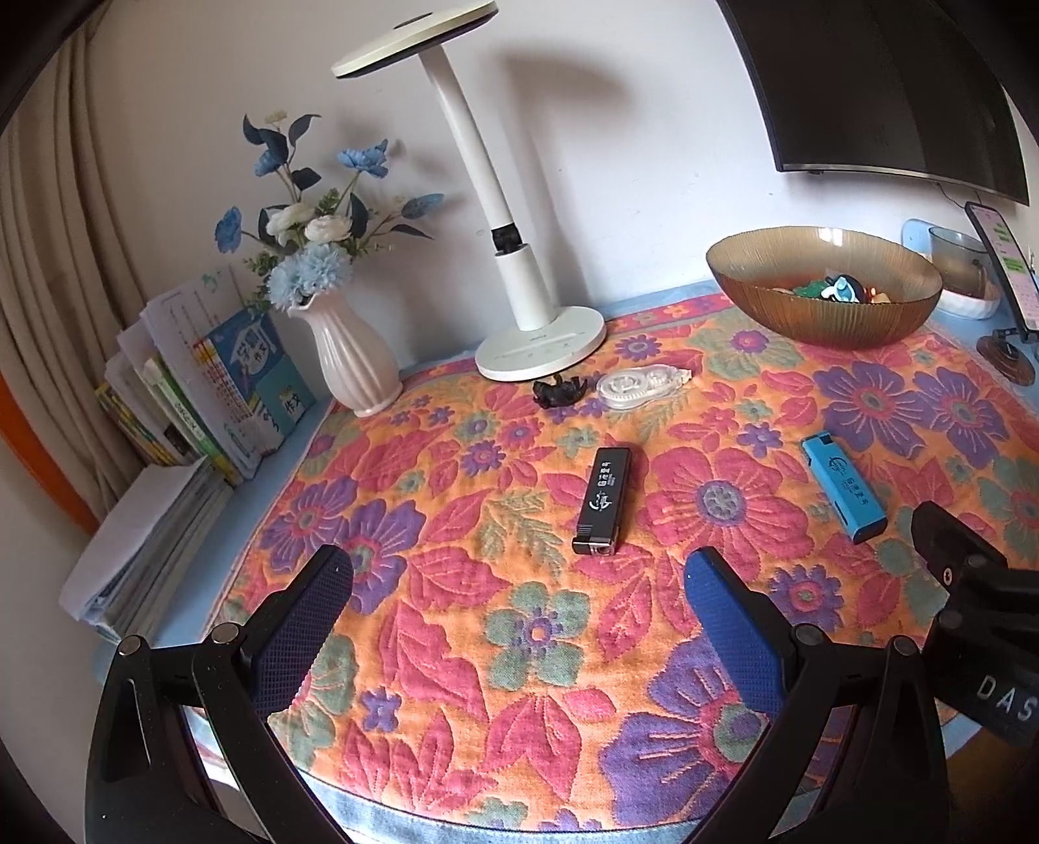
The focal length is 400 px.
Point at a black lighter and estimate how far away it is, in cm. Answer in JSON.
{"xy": [603, 500], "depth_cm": 23.2}
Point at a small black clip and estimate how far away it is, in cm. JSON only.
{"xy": [558, 391], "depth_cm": 34.6}
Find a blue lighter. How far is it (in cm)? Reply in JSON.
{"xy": [843, 487], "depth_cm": 16.6}
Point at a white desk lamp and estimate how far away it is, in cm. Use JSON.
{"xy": [539, 338], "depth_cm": 45.1}
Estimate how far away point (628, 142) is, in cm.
40.6
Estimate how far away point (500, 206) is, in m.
0.400
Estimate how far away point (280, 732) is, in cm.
16.1
